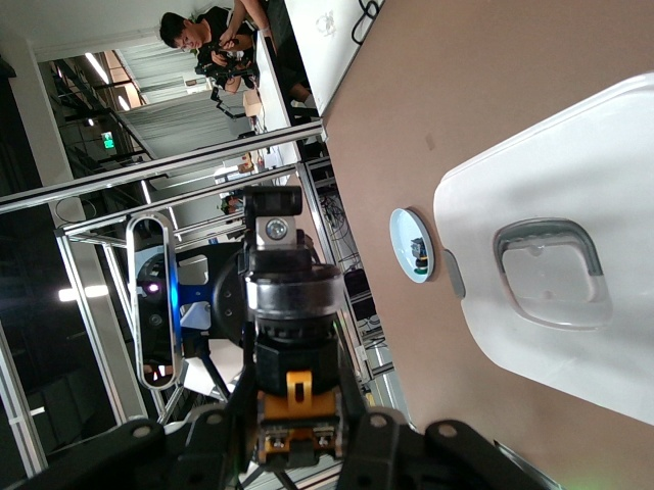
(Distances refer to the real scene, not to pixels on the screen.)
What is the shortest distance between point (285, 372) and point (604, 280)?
0.817 ft

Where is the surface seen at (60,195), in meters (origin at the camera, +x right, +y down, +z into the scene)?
(-0.827, -0.158, 1.205)

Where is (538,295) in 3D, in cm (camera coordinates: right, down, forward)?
(18.4, 4.3, 34.7)

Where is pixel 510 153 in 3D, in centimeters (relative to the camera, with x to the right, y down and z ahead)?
(15.2, -7.8, 33.0)

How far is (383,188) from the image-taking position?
104.6cm

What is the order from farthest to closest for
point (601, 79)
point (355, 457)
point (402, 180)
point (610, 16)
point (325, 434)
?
point (402, 180), point (601, 79), point (610, 16), point (325, 434), point (355, 457)

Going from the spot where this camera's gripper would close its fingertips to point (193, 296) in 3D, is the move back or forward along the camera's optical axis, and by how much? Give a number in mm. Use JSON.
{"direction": "forward", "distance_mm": 139}

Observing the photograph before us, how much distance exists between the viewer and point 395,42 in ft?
2.506

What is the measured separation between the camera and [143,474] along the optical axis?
0.103 meters

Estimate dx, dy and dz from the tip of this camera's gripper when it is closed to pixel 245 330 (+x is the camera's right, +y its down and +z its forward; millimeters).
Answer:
(-28, -21, 21)

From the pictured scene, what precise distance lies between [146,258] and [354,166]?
1.009m

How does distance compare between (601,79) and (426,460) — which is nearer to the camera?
(426,460)

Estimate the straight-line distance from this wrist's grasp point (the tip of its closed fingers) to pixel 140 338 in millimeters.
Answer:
157

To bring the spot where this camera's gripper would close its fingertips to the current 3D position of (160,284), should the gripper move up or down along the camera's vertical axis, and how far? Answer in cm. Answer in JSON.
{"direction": "up", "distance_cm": 3.4}

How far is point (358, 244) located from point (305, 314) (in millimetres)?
1284

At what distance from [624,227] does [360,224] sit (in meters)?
1.093

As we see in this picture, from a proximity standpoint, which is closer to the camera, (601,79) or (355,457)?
(355,457)

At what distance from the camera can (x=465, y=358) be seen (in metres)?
0.877

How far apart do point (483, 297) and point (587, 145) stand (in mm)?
213

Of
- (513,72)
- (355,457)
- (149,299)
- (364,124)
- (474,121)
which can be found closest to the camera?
(355,457)

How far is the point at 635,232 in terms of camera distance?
24.3cm

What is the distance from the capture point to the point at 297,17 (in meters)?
1.316

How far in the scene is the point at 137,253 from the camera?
266 millimetres

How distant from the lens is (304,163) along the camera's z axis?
2114mm

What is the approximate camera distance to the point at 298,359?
0.143 m

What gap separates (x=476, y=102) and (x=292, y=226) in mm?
530

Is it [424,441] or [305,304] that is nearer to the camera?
[424,441]
